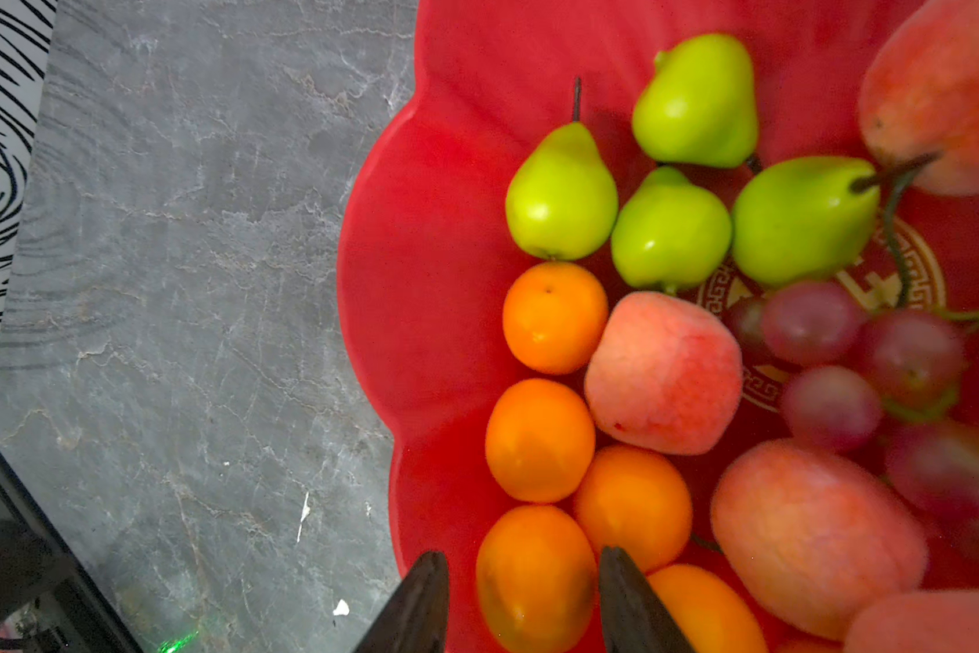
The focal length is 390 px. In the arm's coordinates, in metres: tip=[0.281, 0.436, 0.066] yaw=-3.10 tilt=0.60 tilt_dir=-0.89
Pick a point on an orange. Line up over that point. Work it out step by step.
Orange: pixel (534, 602)
Where the gripper would land: (516, 567)
Error right in the picture ≈ 0.005 m
Error up in the picture ≈ -0.006 m
Picture right, in the arm's axes = (cos(yaw), sin(yaw)) = (cos(-3.10), sin(-3.10)) = (-0.999, -0.042)
Picture up, in the arm's axes = (-sin(yaw), cos(yaw)) = (0.042, -0.999)
Move = error right * picture right + error up * picture up = 0.005 * (-0.999, -0.042) + (-0.006) * (0.042, -0.999) = (-0.005, 0.006) m
New position = tip + move = (0.281, 0.436) + (-0.005, 0.006) = (0.276, 0.442) m
Distance to move = sqrt((-0.005)^2 + 0.006^2) = 0.008 m
Already lined up (within 0.02 m)? 0.008 < 0.02, so yes
